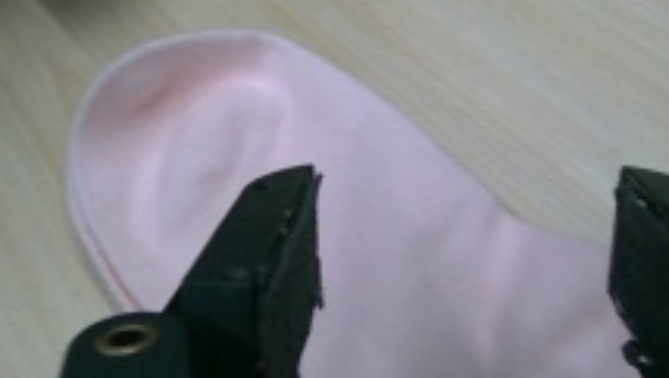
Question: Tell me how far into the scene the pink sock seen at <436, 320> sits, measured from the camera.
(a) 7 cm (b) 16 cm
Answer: b

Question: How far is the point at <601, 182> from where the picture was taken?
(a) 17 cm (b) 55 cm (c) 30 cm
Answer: a

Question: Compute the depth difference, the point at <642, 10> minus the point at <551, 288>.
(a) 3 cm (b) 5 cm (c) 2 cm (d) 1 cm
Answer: a

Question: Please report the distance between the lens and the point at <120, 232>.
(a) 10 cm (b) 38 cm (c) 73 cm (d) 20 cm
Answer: d

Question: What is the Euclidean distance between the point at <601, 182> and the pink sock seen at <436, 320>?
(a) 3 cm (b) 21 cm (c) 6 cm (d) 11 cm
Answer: c

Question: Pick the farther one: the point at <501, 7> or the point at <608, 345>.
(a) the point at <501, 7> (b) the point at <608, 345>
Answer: a

